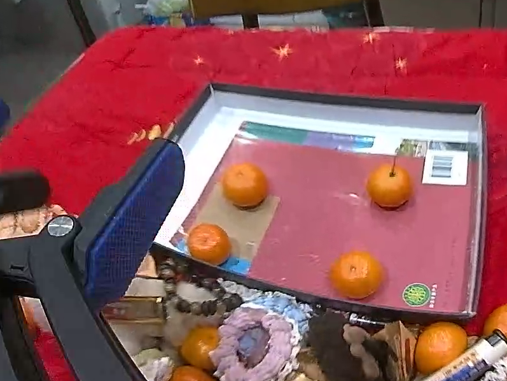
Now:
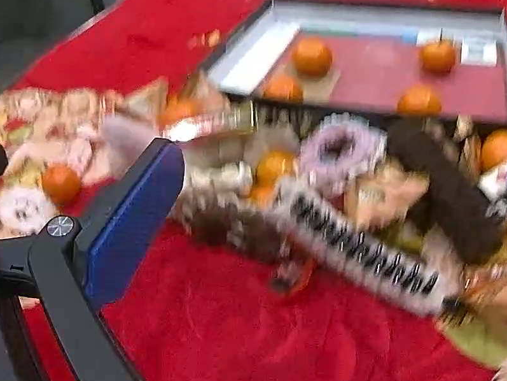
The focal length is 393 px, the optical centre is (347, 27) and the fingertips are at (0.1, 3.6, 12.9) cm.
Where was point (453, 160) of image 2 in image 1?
[371, 377]
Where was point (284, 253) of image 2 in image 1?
out of view
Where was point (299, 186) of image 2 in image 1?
out of view
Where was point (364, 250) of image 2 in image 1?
out of view
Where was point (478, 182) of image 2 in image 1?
out of view
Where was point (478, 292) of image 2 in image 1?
out of view
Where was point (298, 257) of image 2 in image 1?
out of view
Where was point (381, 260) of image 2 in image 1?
out of view
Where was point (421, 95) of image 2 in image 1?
[357, 265]
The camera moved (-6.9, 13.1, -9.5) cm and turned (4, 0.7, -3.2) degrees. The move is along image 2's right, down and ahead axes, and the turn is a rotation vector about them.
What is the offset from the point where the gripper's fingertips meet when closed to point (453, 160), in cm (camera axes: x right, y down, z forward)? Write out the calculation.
In image 1: (371, 377)
Lens distortion: too large to triangulate
Depth ≈ 24.2 cm
Right of the camera ≈ 7.0 cm
Down from the camera ≈ 8.7 cm
From the fingertips = (right, down, depth) - fingertips = (7.0, 8.7, 24.2) - (0.1, 3.6, 12.9) = (6.9, 5.1, 11.3) cm
Would closing now pinch that exact spot? no
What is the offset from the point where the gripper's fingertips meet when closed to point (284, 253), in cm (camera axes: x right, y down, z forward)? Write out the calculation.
In image 1: out of view, so can't triangulate
Depth ≈ 21.9 cm
Right of the camera ≈ -4.0 cm
Down from the camera ≈ 14.5 cm
From the fingertips = (right, down, depth) - fingertips = (-4.0, 14.5, 21.9) - (0.1, 3.6, 12.9) = (-4.1, 10.9, 9.0) cm
Would closing now pinch that exact spot? no
